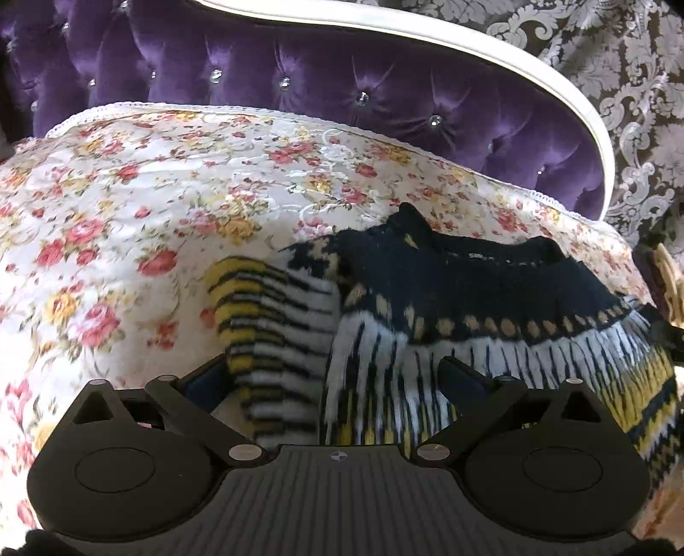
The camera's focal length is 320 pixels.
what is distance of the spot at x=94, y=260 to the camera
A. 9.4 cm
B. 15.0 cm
B. 15.0 cm

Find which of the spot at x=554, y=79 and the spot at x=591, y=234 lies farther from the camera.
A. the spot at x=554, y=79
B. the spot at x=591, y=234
B. the spot at x=591, y=234

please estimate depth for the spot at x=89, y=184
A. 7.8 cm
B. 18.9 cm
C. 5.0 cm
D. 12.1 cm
B. 18.9 cm

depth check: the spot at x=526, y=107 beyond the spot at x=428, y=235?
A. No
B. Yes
B. Yes

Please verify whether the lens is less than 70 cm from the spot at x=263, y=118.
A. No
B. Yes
B. Yes

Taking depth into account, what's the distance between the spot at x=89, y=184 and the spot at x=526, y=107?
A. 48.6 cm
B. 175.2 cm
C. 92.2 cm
A. 48.6 cm

